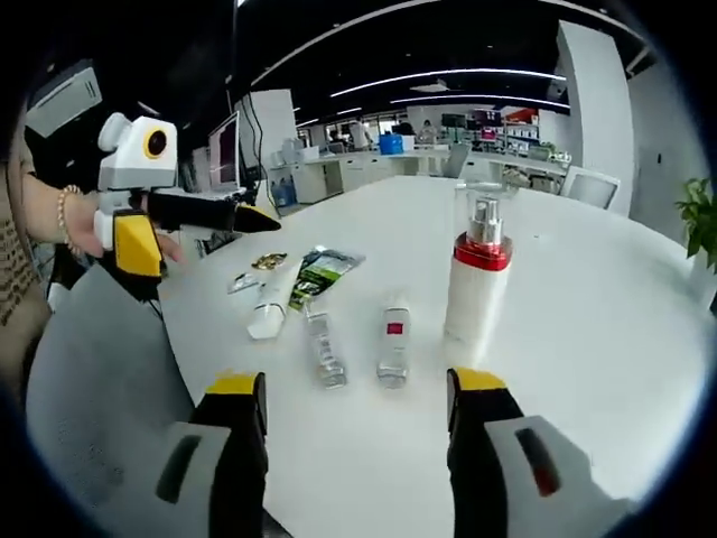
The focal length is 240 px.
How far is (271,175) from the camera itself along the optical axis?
3886 mm

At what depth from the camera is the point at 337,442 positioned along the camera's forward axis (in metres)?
0.15

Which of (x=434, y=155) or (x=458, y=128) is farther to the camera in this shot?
(x=458, y=128)

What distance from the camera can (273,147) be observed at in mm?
3980

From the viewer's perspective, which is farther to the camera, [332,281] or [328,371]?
[332,281]

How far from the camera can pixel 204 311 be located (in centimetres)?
33.6

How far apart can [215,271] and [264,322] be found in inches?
11.66

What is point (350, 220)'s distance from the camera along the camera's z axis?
607 millimetres

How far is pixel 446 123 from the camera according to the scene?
440.0 cm

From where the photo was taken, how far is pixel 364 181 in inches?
113.66

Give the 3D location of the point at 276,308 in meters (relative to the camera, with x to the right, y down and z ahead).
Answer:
(-0.100, 0.050, 0.279)

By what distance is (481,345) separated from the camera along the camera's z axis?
16.1 centimetres

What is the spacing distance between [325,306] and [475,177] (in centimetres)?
222.8

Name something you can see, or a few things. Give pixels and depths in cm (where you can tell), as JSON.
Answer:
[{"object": "white worktop", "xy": [583, 336]}, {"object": "pump bottle", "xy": [476, 286], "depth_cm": 13.8}]

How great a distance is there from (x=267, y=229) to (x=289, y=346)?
0.14m

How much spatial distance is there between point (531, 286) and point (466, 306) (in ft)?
0.71

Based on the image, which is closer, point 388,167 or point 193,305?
point 193,305

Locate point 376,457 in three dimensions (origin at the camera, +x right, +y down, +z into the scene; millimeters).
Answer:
(16, 144, 136)
